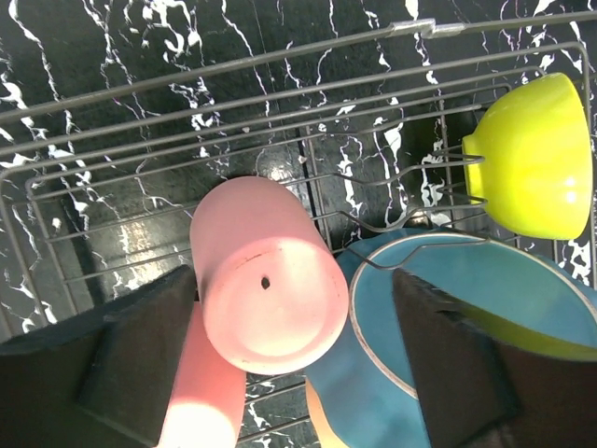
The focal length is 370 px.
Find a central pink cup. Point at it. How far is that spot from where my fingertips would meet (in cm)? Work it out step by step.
Where the fingertips would meet: at (295, 274), depth ≈ 14.9 cm
Central pink cup: at (272, 284), depth ≈ 14.3 cm
Forward = object depth − fingertip depth = 14.3 − 14.9 = -0.6 cm
Right of the fingertips ≈ -0.9 cm
Down from the fingertips ≈ 0.3 cm
Distance = √(forward² + right² + down²) = √((-0.6)² + (-0.9)² + 0.3²) = 1.1 cm
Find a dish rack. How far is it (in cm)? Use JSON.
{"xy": [73, 163], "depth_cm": 25.9}
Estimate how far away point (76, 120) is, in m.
0.26
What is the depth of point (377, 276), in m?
0.24
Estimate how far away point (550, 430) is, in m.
0.06
